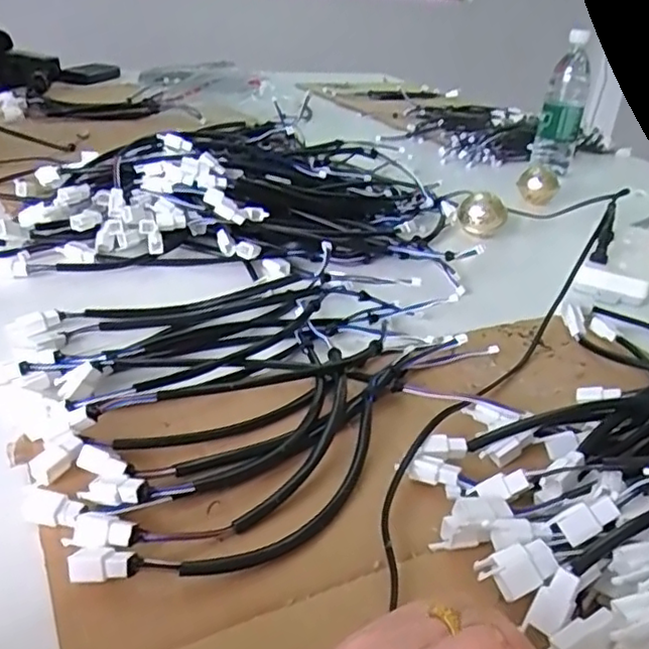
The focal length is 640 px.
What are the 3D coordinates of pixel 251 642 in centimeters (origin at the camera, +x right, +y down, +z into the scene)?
(-3.5, 15.3, 30.9)

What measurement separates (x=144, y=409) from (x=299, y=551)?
0.158 meters

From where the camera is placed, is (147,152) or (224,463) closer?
(224,463)

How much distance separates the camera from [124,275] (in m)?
0.647

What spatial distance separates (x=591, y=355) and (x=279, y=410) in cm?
29.6

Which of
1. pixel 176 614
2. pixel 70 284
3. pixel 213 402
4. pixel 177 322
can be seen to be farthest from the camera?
pixel 70 284

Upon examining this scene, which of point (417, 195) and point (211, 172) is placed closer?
point (211, 172)

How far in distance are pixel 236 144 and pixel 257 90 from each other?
0.596 m

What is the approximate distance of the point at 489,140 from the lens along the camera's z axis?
1224 mm

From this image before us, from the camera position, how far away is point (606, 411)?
0.423 meters

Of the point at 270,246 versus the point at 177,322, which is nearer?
the point at 177,322

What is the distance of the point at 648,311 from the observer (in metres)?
0.683

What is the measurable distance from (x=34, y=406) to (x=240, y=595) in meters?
0.198

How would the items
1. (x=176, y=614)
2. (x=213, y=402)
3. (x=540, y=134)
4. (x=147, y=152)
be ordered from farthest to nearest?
(x=540, y=134), (x=147, y=152), (x=213, y=402), (x=176, y=614)

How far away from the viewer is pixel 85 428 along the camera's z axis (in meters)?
0.398

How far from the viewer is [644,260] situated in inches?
28.80

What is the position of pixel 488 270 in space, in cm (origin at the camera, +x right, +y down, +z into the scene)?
(20.5, -6.7, 80.5)

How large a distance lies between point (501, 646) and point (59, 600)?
22.8cm

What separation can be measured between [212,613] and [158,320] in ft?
0.960

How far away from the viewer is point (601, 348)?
1.910 ft

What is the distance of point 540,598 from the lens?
311mm

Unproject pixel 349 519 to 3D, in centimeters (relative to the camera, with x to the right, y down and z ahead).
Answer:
(1.4, 11.3, 37.5)

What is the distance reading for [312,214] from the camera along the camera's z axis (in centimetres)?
78.3
